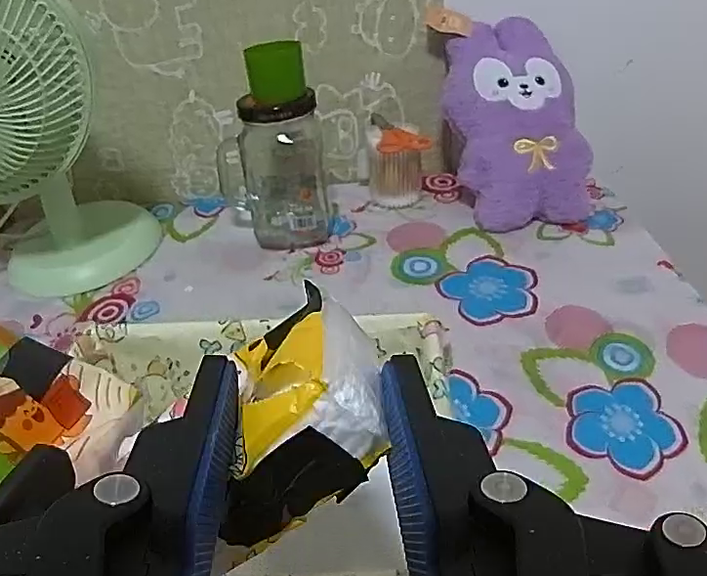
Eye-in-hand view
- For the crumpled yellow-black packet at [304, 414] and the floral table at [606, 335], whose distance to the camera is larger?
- The floral table
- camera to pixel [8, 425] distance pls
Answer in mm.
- ~132mm
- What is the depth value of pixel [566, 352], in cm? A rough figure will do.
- ~41cm
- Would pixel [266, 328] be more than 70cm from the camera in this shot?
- No
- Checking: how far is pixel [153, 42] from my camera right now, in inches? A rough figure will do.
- ~23in
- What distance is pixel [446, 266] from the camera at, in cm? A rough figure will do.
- ~52cm
